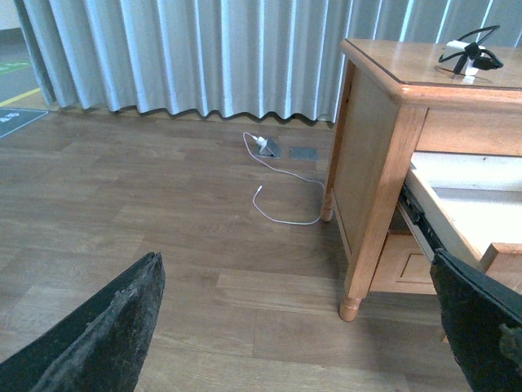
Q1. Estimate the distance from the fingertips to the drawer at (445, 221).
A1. 355 mm

